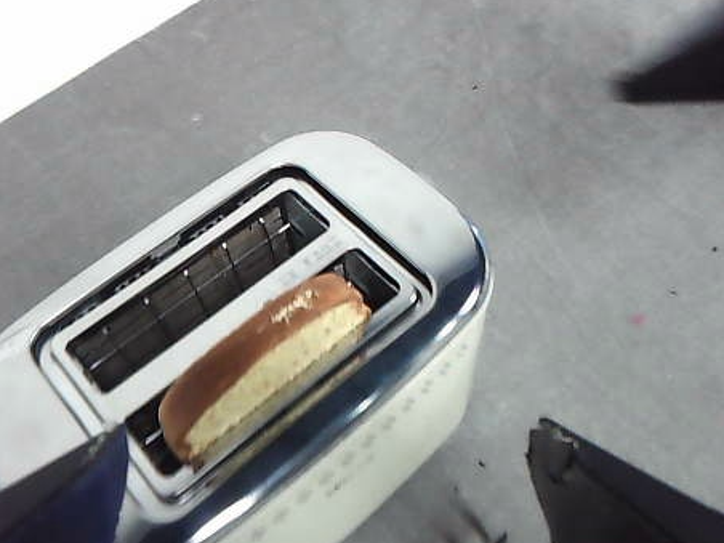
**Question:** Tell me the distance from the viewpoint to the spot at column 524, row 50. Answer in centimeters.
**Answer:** Looks like 69.6 centimeters.

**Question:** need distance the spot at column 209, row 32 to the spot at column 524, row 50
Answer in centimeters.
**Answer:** My estimate is 30.7 centimeters.

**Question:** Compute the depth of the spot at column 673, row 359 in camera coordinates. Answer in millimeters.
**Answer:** Estimated at 518 millimeters.

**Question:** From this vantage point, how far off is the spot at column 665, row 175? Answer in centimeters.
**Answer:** Roughly 60.6 centimeters.

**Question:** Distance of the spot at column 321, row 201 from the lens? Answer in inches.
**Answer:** 15.3 inches, roughly.

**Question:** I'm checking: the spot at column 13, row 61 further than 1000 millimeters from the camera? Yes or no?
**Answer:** No

